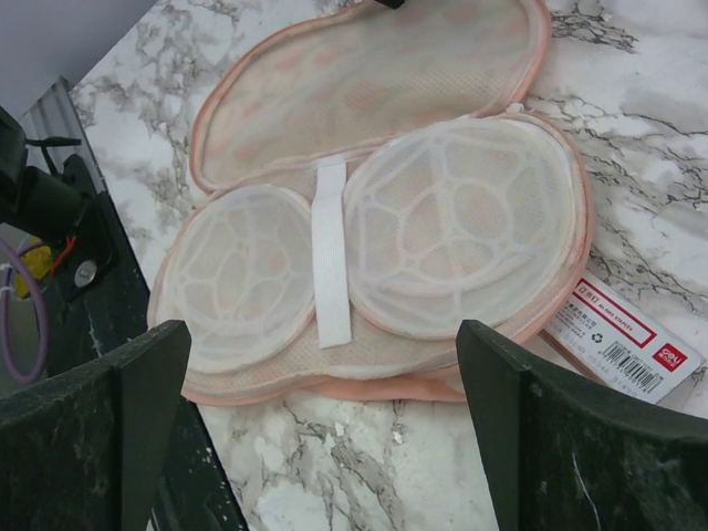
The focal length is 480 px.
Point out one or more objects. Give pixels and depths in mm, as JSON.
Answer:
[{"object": "peach strip", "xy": [424, 387], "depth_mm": 267}, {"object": "barcode card", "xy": [622, 333], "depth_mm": 232}]

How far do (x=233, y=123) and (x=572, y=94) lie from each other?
0.29 meters

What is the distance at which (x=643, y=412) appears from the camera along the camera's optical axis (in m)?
0.08

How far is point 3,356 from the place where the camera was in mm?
467

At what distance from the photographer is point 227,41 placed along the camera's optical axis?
511mm

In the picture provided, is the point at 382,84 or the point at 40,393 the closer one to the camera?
the point at 40,393

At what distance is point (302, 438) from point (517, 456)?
0.721ft

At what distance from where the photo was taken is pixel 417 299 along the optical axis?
280mm

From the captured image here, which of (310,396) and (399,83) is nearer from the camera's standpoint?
(310,396)

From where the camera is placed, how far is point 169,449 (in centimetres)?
33.9

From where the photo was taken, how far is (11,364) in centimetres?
45.1

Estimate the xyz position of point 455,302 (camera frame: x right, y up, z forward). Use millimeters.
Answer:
(56, -21, 269)

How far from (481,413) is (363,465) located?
0.564 ft

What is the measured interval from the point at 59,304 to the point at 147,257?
0.11 metres

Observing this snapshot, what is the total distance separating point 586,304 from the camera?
24.7 centimetres

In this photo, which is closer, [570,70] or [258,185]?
[570,70]

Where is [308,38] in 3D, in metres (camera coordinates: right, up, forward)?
(-0.044, 0.215, 0.452)

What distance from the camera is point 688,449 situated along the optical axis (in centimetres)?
5.2
